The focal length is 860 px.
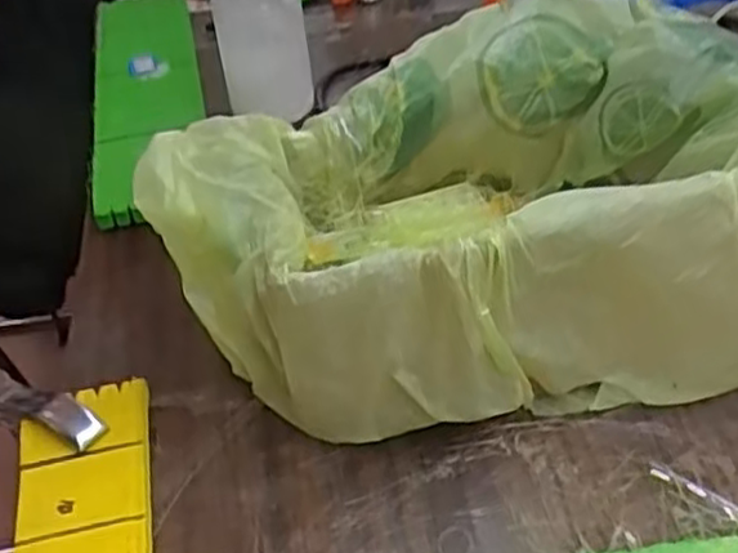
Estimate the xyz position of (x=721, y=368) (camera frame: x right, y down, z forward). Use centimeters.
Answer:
(16.6, 4.3, 40.5)

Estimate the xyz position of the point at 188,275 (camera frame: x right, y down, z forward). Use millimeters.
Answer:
(-87, 0, 417)

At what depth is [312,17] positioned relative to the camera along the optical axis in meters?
0.863

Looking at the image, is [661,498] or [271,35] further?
[271,35]

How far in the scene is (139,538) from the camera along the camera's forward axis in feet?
1.205

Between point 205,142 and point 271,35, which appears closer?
point 205,142

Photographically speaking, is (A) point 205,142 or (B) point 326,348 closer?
(B) point 326,348

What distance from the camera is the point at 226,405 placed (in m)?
0.441

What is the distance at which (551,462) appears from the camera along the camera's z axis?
39.6 centimetres

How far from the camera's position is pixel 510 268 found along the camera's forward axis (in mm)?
369

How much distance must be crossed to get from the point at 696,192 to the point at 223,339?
0.227 metres

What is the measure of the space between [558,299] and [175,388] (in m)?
0.205

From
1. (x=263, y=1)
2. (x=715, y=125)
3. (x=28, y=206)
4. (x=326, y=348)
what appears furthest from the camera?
(x=28, y=206)

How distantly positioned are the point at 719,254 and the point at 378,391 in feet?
0.522

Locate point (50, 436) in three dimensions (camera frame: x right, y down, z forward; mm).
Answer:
(-156, 79, 419)

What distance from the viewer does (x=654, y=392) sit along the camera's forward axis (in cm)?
41.2

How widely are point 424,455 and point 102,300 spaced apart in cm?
24.0

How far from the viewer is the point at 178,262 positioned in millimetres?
416

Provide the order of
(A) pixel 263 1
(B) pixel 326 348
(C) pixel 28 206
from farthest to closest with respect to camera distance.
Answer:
(C) pixel 28 206, (A) pixel 263 1, (B) pixel 326 348

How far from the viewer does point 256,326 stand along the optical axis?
398mm

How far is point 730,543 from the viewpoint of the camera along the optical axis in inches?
13.49

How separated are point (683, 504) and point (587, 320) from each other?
90mm

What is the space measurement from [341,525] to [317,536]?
1.2cm
